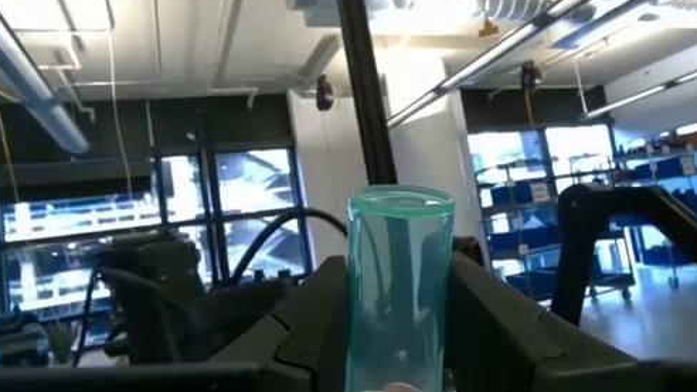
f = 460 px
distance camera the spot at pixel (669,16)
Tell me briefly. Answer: Estimated at 3.69m.
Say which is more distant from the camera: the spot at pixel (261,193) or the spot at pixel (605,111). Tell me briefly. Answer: The spot at pixel (605,111).
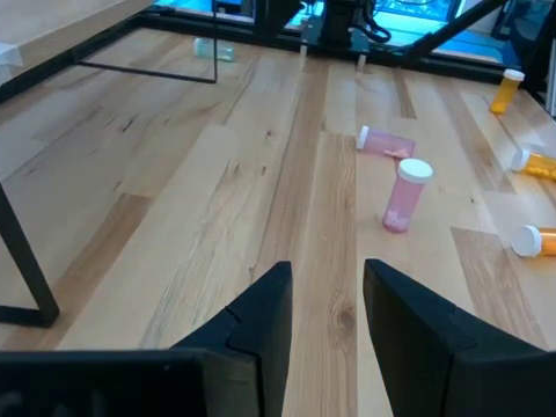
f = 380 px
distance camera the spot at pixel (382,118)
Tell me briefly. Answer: Estimated at 0.51m.
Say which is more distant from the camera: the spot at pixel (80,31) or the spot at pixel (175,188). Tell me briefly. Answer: The spot at pixel (175,188).
